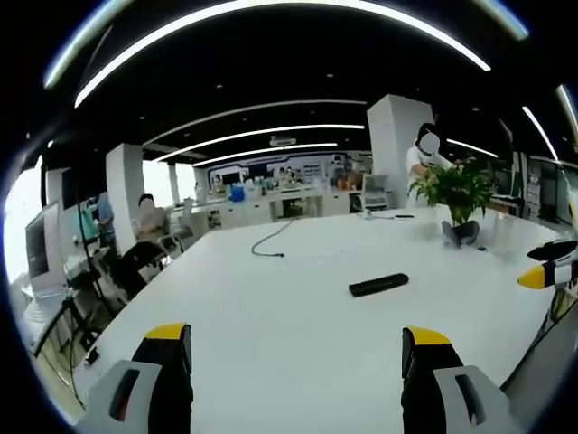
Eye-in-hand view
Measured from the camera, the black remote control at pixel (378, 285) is 0.39 m away.
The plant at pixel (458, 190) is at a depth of 0.53 m.
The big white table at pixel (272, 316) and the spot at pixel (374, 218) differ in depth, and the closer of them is the big white table at pixel (272, 316).
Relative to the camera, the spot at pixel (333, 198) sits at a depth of 2.70 m.
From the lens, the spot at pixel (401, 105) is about 2.26 m away.
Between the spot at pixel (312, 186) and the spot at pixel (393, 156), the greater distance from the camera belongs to the spot at pixel (312, 186).
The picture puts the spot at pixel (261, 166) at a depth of 4.33 m.
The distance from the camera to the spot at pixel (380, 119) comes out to 2.69 m.
